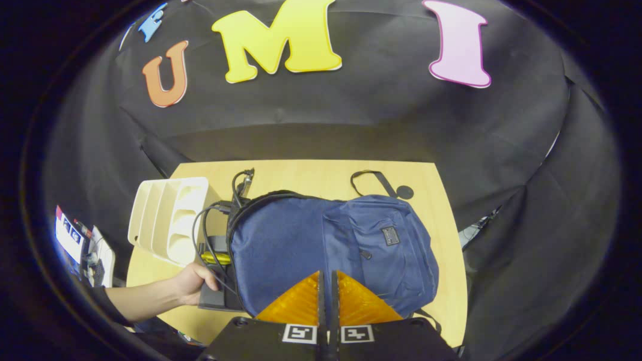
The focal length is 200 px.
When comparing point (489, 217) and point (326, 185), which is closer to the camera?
point (326, 185)

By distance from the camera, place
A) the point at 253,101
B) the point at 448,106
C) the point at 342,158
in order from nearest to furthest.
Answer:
the point at 448,106
the point at 253,101
the point at 342,158

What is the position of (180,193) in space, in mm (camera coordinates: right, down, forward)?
(-392, 25, 447)

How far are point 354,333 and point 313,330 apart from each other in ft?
0.06

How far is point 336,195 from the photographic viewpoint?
0.62 m

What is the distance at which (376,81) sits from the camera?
1.510 ft

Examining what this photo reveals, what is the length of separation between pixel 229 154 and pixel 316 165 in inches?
15.13

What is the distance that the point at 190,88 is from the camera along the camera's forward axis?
1.702ft

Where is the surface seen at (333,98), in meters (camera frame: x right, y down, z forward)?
(0.035, -0.273, 0.529)

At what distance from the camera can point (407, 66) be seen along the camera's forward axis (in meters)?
0.40

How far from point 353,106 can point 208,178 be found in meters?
0.66

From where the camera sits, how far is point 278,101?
56.3 centimetres

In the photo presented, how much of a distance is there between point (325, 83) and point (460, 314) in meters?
0.79

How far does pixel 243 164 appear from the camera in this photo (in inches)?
31.56

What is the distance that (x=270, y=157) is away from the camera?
775 millimetres

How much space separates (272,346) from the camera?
4.6 cm

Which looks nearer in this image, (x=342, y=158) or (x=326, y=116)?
(x=326, y=116)

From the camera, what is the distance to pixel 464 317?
0.900ft

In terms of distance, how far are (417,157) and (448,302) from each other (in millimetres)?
541

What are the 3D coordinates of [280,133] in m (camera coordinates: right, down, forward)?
(-0.140, -0.190, 0.663)

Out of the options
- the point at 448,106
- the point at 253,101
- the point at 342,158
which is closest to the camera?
the point at 448,106

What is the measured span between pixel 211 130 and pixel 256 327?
2.623ft

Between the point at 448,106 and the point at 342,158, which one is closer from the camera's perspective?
the point at 448,106
